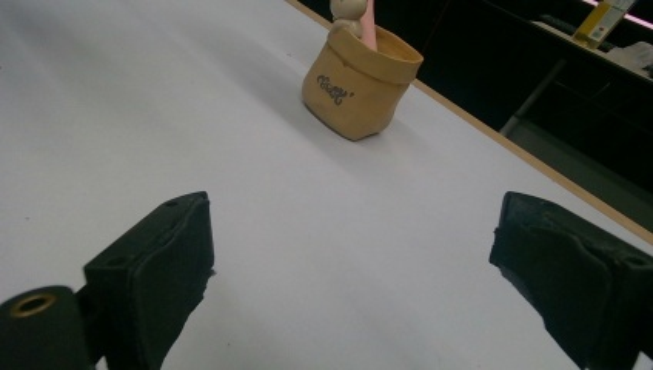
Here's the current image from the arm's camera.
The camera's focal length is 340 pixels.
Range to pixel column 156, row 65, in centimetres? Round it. About 27 centimetres.
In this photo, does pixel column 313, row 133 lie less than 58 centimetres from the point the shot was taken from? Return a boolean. true
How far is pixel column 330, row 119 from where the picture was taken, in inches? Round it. Its depth is about 11 inches.
